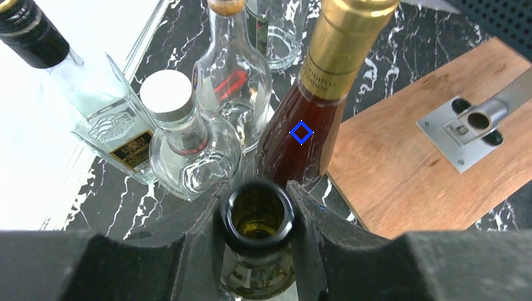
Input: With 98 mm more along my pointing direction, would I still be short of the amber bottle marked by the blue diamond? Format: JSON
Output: {"value": false}
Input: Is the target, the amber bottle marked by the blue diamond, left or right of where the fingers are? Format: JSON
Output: {"value": "right"}
